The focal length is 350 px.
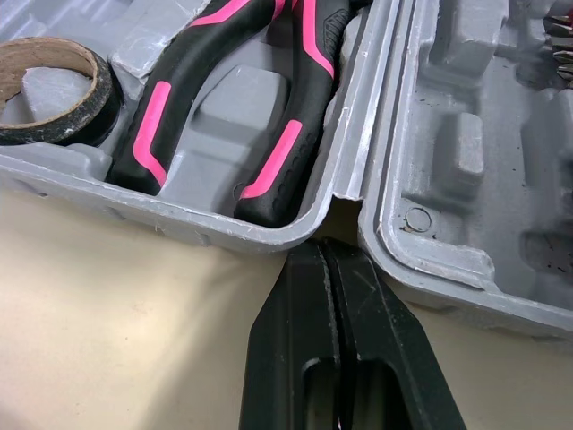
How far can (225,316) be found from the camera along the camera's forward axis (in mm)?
94

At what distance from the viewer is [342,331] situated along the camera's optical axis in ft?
0.204

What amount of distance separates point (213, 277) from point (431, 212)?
0.216 feet

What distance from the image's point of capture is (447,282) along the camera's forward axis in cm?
7.6

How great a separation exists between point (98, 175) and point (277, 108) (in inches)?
2.14

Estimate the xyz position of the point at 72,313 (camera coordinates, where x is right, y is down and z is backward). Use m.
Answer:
(-0.058, 0.026, -0.094)

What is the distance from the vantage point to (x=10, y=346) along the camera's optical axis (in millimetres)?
90

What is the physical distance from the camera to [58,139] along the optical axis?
8.9cm

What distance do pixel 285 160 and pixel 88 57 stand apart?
68mm

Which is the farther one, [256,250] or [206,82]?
[206,82]

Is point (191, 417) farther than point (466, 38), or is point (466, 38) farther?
point (466, 38)

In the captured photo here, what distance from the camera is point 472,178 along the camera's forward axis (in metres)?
0.101

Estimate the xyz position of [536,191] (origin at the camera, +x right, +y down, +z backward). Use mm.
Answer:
(75, -8, -106)

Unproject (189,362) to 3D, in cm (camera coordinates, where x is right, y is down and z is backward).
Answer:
(-2.6, 3.7, -9.0)

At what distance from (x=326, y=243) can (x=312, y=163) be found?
0.074ft

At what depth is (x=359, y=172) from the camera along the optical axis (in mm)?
87

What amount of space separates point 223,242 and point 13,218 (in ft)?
0.222

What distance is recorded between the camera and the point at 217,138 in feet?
0.357

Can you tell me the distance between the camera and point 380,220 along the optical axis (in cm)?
8.0

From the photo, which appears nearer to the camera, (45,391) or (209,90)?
(45,391)
